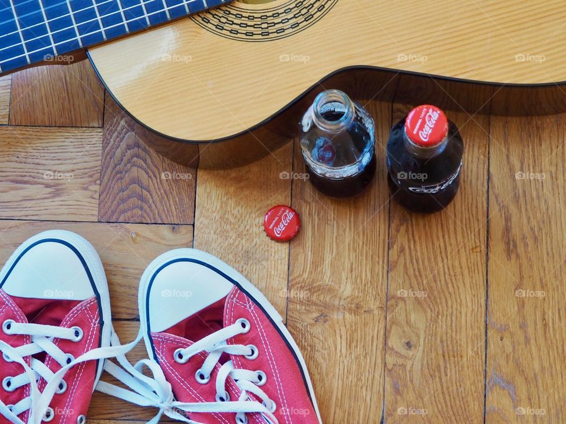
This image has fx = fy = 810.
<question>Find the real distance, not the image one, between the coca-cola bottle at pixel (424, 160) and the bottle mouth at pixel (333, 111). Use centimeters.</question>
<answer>8 cm</answer>
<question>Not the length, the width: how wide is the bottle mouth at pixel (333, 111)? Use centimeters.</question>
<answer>3 cm</answer>
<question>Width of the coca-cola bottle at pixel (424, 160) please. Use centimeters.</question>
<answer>6 cm</answer>
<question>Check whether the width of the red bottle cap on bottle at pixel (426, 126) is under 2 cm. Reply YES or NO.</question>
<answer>NO</answer>
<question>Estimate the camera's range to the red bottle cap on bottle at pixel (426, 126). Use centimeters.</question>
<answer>56 cm</answer>
